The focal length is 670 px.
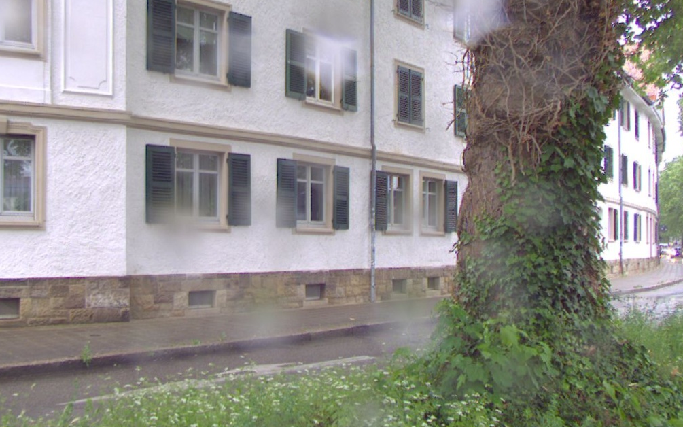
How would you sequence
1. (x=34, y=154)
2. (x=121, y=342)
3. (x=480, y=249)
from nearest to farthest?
1. (x=480, y=249)
2. (x=121, y=342)
3. (x=34, y=154)

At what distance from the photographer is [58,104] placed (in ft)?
38.5

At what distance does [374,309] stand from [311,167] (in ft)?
13.0

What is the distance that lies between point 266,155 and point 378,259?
4.74 metres

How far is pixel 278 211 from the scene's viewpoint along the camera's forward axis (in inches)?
603

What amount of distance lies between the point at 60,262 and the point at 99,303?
3.31 ft

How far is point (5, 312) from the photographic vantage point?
37.0ft

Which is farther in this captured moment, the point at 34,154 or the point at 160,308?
the point at 160,308

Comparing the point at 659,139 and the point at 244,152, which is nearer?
the point at 244,152

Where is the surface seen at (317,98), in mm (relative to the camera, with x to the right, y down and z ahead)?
(-616, -2708, 16782)

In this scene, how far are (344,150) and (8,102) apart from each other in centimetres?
831

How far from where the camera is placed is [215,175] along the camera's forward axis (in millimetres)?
14846

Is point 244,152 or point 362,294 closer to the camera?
point 244,152

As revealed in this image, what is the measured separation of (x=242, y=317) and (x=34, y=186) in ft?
15.1

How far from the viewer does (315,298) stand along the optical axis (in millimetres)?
16224

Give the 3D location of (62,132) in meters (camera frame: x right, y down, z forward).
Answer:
(-5.09, -1.43, 11.83)

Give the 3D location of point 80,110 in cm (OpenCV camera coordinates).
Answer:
(-478, -183, 1195)

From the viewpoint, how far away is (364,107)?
17.9 m

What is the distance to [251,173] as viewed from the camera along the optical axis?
14.7m

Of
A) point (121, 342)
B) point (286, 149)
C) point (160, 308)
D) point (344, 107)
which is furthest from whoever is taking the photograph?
point (344, 107)

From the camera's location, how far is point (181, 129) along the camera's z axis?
1357cm

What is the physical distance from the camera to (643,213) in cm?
4300

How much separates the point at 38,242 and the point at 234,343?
162 inches
